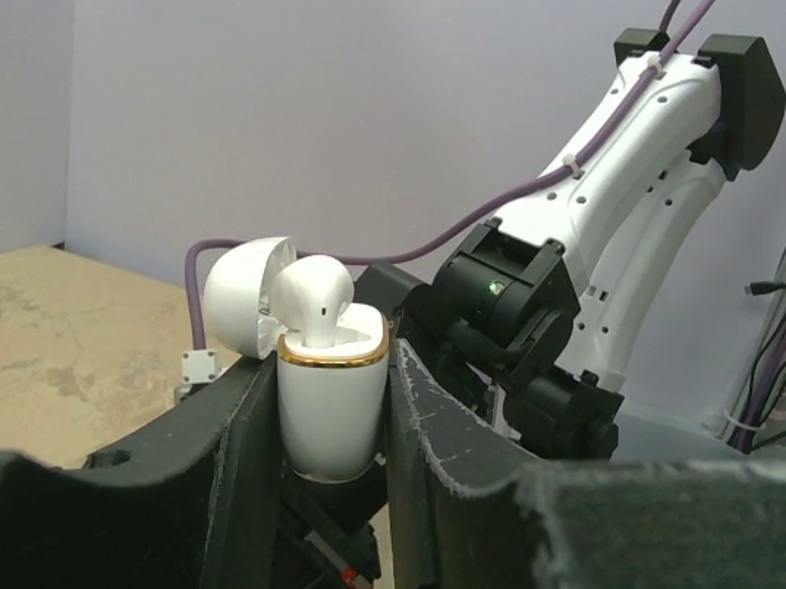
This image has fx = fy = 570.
- Quick one: depth of the earbud at <310, 293>?
(A) 11.1 centimetres
(B) 5.4 centimetres
- (A) 11.1 centimetres
- How wide is the earbud at <310, 293> from the gripper's point of view?
(A) 3.2 centimetres
(B) 6.8 centimetres
(C) 14.6 centimetres
(D) 1.5 centimetres
- (D) 1.5 centimetres
